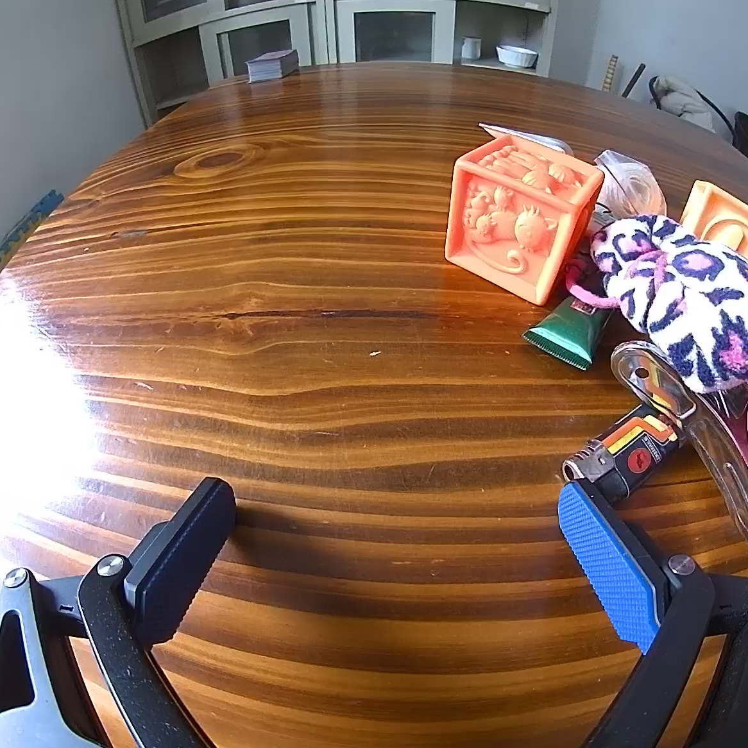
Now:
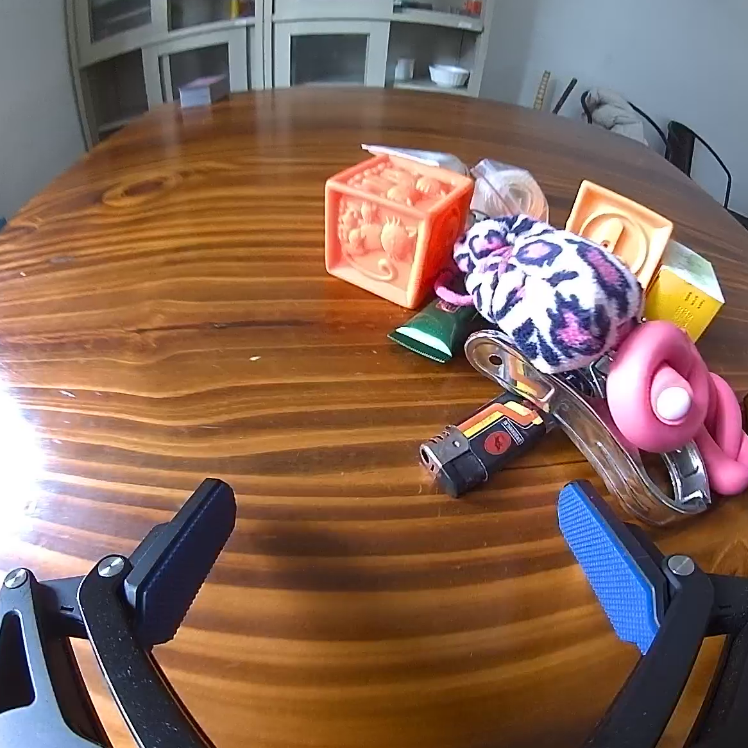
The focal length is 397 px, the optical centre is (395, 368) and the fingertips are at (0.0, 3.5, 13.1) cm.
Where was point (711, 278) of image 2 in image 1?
out of view
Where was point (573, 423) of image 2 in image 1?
[708, 443]
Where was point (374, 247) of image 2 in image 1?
[505, 237]
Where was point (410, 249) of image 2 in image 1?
[547, 242]
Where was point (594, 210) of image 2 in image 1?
[716, 214]
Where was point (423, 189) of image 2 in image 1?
[558, 177]
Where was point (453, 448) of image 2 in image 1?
[599, 465]
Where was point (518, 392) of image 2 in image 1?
[655, 405]
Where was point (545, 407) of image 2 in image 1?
[680, 423]
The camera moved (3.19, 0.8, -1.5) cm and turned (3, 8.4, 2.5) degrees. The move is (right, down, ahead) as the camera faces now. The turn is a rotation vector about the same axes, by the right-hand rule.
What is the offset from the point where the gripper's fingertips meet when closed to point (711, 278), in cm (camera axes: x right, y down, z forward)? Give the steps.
Match in image 1: out of view, so can't triangulate
Estimated depth ≈ 18.3 cm
Right of the camera ≈ 19.5 cm
Down from the camera ≈ -5.6 cm
From the fingertips = (right, down, depth) - fingertips = (19.5, -5.6, 18.3) - (0.0, 3.5, 13.1) = (19.5, -9.1, 5.2) cm
Between the fingers? no
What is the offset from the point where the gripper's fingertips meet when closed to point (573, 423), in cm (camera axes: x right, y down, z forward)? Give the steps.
Match in image 1: (708, 443)
Lens distortion: too large to triangulate
Estimated depth ≈ 14.8 cm
Right of the camera ≈ 7.2 cm
Down from the camera ≈ 2.2 cm
From the fingertips = (right, down, depth) - fingertips = (7.2, 2.2, 14.8) - (0.0, 3.5, 13.1) = (7.2, -1.3, 1.7) cm
Between the fingers? no
